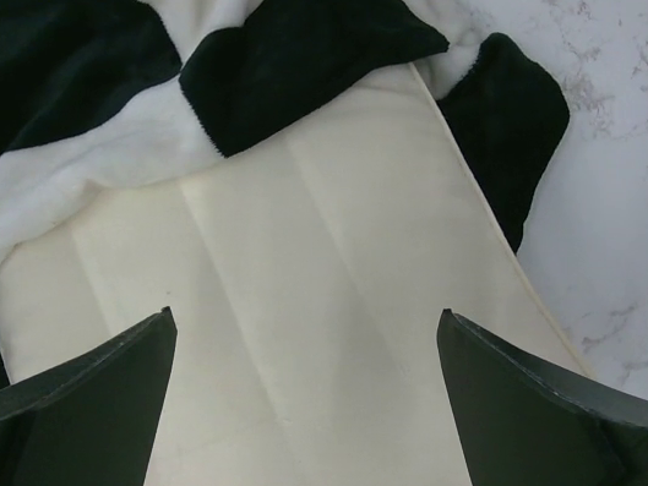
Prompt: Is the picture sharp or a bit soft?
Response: A bit soft

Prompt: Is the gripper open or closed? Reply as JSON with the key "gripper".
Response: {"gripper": "open"}

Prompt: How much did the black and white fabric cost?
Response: Can't tell from the photo

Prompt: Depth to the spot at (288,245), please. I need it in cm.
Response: 24.7cm

